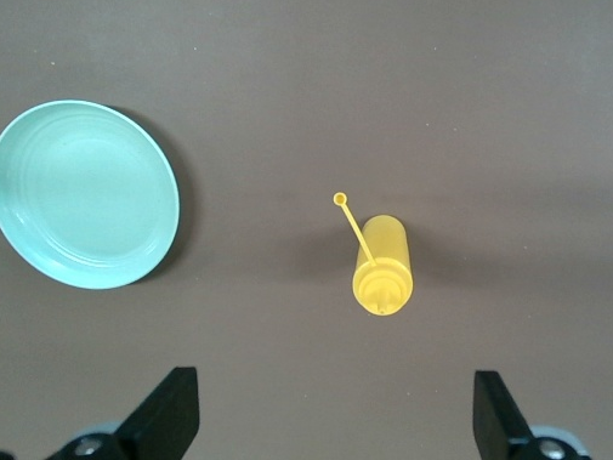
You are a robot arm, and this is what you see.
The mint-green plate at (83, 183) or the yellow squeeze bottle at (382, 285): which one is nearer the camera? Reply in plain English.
For the mint-green plate at (83, 183) versus the yellow squeeze bottle at (382, 285), closer to the camera is the yellow squeeze bottle.
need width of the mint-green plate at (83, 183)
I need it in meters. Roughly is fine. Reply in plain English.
The estimated width of the mint-green plate at (83, 183) is 0.20 m.
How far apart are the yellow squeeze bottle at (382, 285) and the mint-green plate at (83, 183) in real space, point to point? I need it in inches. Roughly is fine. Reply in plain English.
The yellow squeeze bottle at (382, 285) and the mint-green plate at (83, 183) sit about 14 in from each other.
